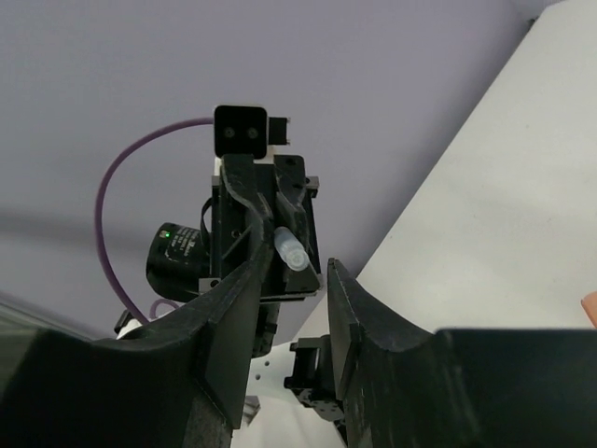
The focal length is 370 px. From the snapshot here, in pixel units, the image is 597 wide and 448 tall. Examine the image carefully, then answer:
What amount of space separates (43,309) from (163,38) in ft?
1.671

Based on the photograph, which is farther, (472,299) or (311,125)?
(311,125)

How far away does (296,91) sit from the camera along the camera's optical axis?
0.674m

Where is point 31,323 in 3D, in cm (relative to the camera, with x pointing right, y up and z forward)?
(-48.4, -17.9, 63.5)

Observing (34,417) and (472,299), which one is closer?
(34,417)

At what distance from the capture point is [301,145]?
697 millimetres

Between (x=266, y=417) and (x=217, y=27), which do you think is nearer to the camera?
(x=217, y=27)

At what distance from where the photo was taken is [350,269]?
77.7 cm

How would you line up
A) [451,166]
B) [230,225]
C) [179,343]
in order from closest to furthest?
[179,343] < [230,225] < [451,166]

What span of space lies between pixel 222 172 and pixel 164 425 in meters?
0.202

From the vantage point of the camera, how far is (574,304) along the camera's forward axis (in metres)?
0.377

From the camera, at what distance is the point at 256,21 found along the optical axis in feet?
2.067

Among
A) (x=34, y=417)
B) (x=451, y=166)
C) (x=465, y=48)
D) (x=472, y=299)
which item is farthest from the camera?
(x=465, y=48)

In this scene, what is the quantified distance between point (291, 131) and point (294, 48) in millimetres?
146

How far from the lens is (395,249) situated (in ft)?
2.250

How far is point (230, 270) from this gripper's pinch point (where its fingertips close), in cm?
8.8

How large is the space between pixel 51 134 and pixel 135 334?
653 mm

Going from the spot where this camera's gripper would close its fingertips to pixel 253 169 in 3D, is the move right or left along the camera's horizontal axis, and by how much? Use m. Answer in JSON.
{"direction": "left", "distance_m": 0.030}

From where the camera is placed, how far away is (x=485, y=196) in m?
0.567

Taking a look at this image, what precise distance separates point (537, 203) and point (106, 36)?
686 mm

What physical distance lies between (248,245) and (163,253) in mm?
119

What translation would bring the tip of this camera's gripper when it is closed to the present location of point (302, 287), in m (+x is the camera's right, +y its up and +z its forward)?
(0.004, -0.020, 0.067)

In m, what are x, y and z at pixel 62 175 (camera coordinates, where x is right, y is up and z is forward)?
(-0.403, 0.077, 0.600)

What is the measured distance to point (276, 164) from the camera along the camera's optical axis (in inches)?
10.16

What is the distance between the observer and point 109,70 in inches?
23.08

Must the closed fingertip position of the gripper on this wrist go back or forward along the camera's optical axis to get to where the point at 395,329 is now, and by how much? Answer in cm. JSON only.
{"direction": "back", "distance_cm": 7.2}

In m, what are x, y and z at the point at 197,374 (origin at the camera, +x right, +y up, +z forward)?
(-0.021, -0.029, 0.069)
